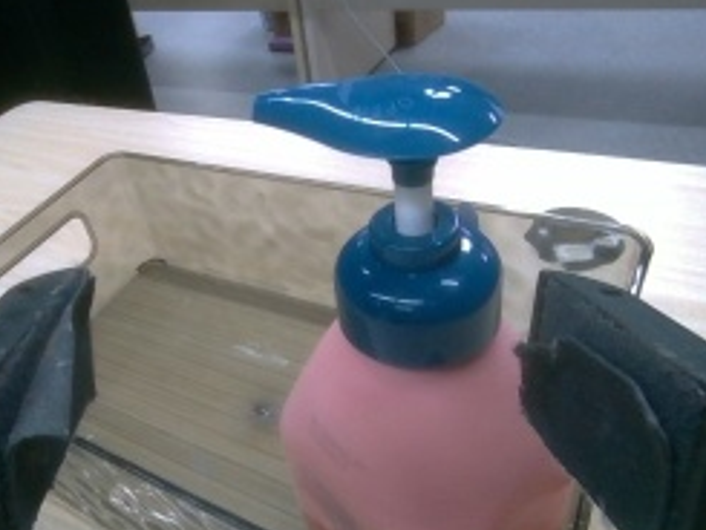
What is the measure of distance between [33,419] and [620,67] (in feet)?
6.952

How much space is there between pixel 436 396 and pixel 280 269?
0.642 feet

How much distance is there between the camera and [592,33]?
2.145 meters

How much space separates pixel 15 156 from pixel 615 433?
1.777 feet

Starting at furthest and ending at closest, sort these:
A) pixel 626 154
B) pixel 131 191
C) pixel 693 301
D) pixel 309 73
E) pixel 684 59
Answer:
pixel 684 59 > pixel 309 73 > pixel 626 154 > pixel 131 191 > pixel 693 301

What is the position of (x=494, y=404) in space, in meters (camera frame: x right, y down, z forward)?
(0.031, 0.032, 0.150)

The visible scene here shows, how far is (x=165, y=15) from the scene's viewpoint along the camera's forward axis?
2.849 meters

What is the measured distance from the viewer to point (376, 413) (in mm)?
148

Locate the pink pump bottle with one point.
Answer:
[425,436]

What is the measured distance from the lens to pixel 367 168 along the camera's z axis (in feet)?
1.434

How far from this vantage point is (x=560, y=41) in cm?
212.6

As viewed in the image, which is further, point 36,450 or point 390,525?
point 390,525

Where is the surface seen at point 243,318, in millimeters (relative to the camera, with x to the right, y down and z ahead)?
(-59, 28, 328)

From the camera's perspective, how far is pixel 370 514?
156 millimetres

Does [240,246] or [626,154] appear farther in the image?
[626,154]

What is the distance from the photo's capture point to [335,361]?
158mm

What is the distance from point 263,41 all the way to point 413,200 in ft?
8.170

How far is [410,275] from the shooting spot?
0.139m
